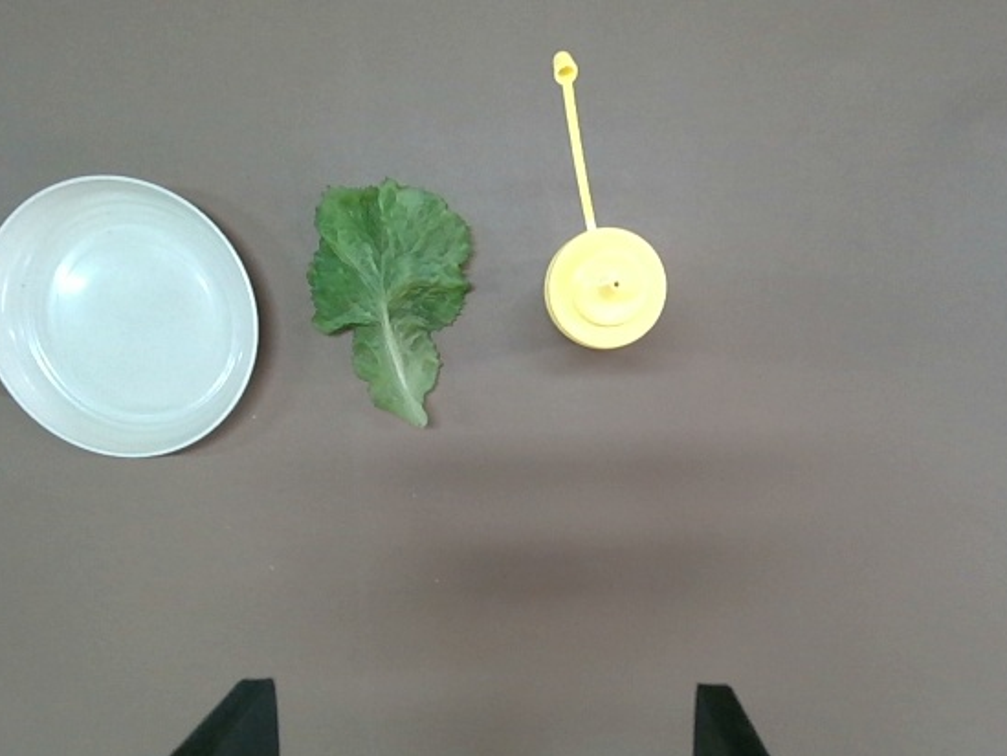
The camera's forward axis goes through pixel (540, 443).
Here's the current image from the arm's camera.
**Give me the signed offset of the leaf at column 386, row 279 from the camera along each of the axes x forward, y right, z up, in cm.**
50.6, -11.0, 11.7

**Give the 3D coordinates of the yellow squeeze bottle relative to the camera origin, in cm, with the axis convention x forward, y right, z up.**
35.4, 3.3, 8.3

